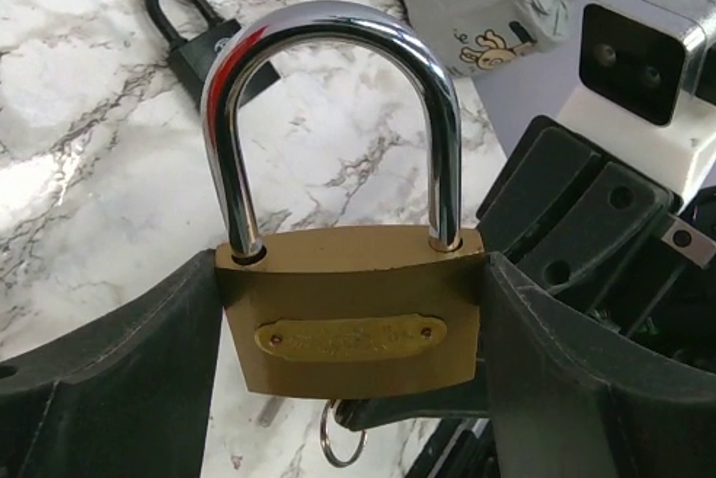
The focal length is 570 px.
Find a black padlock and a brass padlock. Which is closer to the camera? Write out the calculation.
Black padlock: at (191, 57), depth ≈ 32.7 cm
Brass padlock: at (347, 312), depth ≈ 14.2 cm
Compare the depths: 14.2 < 32.7
Answer: brass padlock
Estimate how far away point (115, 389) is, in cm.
8.2
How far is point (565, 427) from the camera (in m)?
0.078
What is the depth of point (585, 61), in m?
0.215
